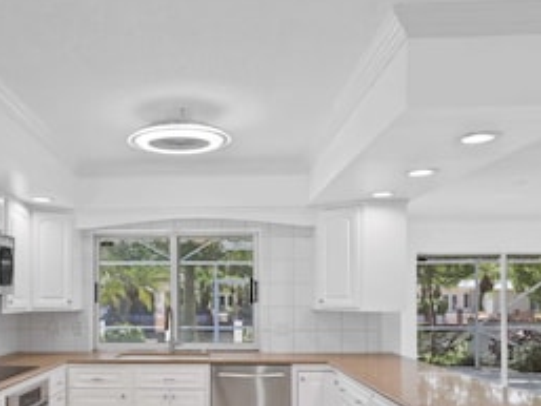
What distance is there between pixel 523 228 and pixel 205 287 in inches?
187

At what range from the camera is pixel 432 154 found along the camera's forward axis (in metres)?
3.48

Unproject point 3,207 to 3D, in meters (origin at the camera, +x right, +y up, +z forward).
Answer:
(-1.80, -0.02, 4.21)

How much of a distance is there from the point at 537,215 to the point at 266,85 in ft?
20.3

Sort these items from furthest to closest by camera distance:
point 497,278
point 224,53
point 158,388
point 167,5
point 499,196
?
1. point 497,278
2. point 499,196
3. point 158,388
4. point 224,53
5. point 167,5

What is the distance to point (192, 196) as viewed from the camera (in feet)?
17.8

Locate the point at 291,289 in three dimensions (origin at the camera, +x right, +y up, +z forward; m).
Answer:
(0.16, -0.76, 5.68)

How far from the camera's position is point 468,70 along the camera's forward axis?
8.80ft

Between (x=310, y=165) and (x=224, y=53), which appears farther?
(x=310, y=165)

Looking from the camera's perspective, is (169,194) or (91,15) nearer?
(91,15)

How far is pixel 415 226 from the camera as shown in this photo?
8626 millimetres

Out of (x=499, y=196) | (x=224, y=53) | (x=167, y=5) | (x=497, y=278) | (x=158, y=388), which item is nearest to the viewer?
(x=167, y=5)

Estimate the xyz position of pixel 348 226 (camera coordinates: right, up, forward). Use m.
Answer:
(0.58, -0.20, 5.28)

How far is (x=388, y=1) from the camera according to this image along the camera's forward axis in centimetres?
254

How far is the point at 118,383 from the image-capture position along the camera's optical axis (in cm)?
474

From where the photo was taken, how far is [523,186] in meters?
6.58

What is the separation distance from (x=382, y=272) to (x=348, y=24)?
8.84 ft

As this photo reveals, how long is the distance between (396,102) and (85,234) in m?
3.62

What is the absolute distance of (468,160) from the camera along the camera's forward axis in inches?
143

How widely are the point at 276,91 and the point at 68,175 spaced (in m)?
2.26

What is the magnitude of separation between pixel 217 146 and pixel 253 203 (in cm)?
179

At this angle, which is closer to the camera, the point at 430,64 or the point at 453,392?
the point at 430,64

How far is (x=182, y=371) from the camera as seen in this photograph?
15.8 feet
